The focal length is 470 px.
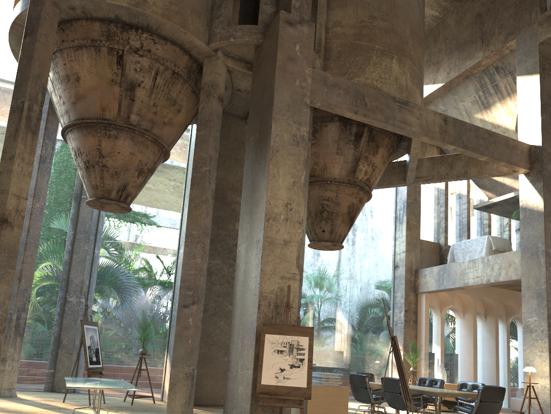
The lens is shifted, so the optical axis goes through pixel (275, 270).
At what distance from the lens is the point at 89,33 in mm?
7813

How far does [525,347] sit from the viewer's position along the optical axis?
1036 cm

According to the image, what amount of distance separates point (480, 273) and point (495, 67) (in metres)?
5.66

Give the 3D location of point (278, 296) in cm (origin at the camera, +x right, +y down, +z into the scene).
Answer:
(5, 36, 677)

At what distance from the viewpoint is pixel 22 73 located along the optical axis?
7.13 metres

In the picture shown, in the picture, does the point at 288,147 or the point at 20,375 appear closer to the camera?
the point at 288,147

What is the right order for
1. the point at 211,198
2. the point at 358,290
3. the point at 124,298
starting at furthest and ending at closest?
the point at 358,290
the point at 124,298
the point at 211,198

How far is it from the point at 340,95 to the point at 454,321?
53036mm

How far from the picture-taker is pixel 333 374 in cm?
3090

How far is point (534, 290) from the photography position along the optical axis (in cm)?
1037

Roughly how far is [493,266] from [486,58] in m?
5.64

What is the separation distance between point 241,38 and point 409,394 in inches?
249

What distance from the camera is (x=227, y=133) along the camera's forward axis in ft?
35.0

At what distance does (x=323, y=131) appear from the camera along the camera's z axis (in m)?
9.85

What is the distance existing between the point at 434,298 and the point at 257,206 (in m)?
9.45

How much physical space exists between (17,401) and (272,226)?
18.8ft

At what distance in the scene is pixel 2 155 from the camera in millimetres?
6931

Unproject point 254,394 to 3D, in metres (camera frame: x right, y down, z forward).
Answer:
(-0.29, 1.68, 6.42)

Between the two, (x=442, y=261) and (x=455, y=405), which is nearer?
(x=455, y=405)

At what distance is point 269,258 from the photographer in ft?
22.3

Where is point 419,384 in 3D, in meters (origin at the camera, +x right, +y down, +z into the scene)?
(3.32, 2.60, 10.87)

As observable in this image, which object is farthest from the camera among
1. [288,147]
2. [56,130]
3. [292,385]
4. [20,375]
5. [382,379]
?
[20,375]

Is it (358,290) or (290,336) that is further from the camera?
(358,290)
